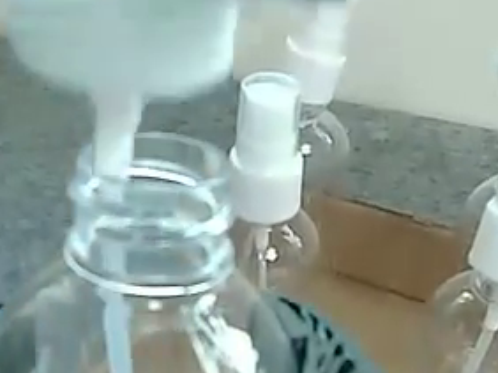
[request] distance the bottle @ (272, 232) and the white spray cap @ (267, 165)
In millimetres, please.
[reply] 25
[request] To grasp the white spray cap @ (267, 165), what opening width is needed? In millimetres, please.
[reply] 18
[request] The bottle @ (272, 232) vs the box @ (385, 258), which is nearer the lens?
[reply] bottle
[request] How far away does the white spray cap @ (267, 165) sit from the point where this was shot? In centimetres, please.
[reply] 22.9
